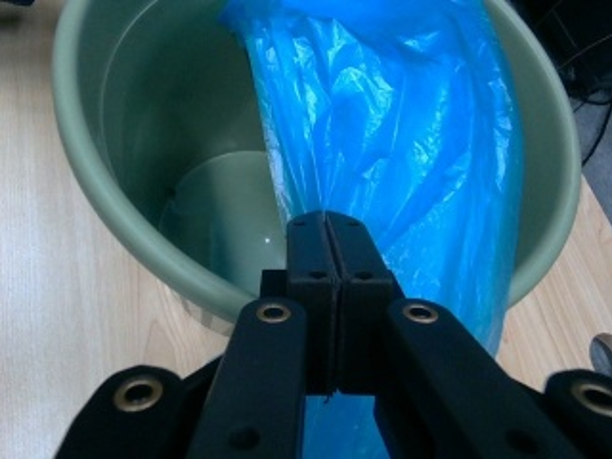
Query: I wonder if the point at (12, 264) is further away from the camera than the point at (414, 31). Write 1 for yes and 0 for no.
Result: 1
Query: I wonder if the point at (588, 326) is further away from the camera than the point at (197, 152). Write 1 for yes and 0 for no.
Result: 1
Query: I wonder if the point at (125, 387) is further away from the camera than the point at (358, 347). Write 1 for yes and 0 for no.
Result: 0
Query: Determine the distance from the point at (12, 264) to the point at (414, 31). I need it in centimetres. Round it. Tell me briefly.
Result: roughly 30 centimetres
Query: Less than 70 centimetres from the camera: is that where the point at (2, 159) is? Write 1 for yes and 0 for no.
Result: 1
Query: In the actual world, the point at (197, 152) is how far from the point at (358, 347)? I need it in centimetres. Round it. Tell me briefly.
Result: About 28 centimetres, straight-line.
